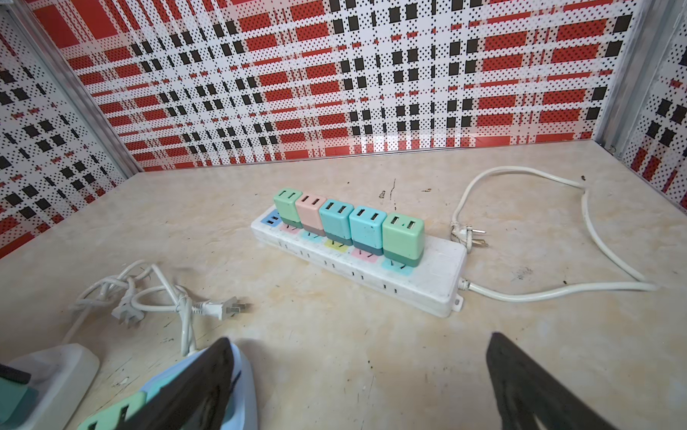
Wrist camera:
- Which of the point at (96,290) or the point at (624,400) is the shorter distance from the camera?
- The point at (624,400) is closest.
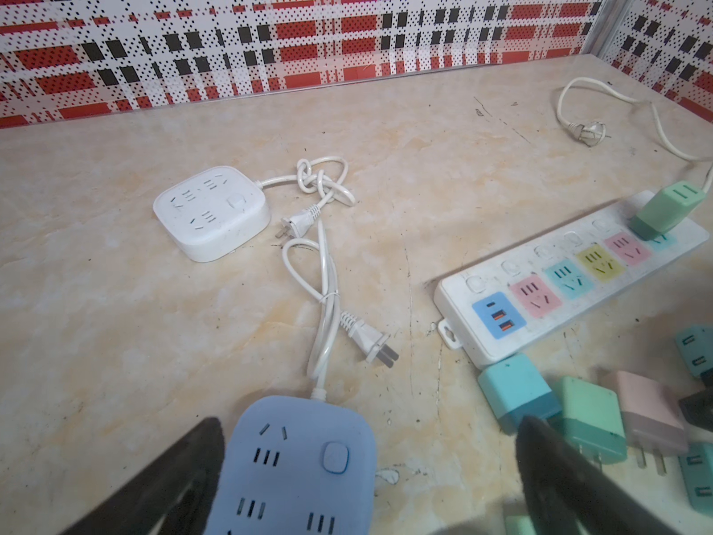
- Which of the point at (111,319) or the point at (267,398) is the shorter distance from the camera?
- The point at (267,398) is closest.
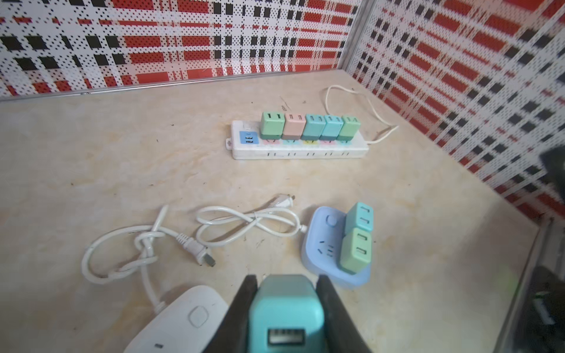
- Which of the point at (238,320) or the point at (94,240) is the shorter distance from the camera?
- The point at (238,320) is closest.
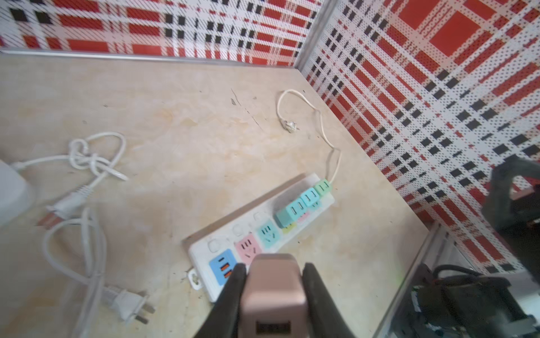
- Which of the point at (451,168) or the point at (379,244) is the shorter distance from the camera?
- The point at (379,244) is closest.
